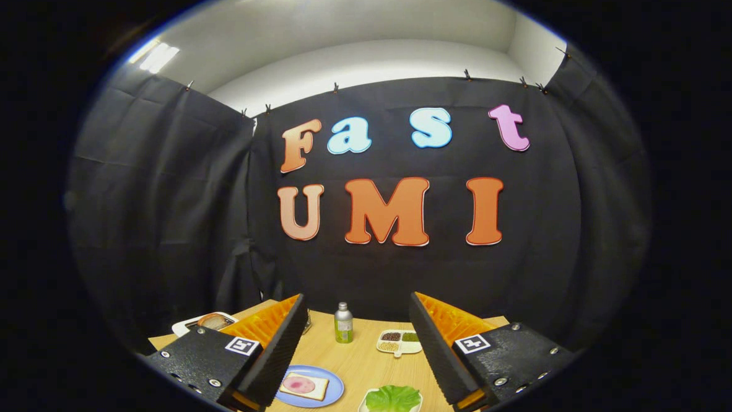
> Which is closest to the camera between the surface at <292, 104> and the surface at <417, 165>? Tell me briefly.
Closer: the surface at <417, 165>
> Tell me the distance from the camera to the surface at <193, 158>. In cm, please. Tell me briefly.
Maybe 79.6 centimetres.
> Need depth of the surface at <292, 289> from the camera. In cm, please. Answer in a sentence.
It's 104.9 centimetres away.
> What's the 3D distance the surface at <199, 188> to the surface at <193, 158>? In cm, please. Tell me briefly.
Somewhere around 20.6 centimetres.
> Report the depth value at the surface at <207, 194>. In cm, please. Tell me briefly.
Depth: 90.8 centimetres.
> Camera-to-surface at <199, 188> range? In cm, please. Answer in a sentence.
That's 85.4 centimetres.
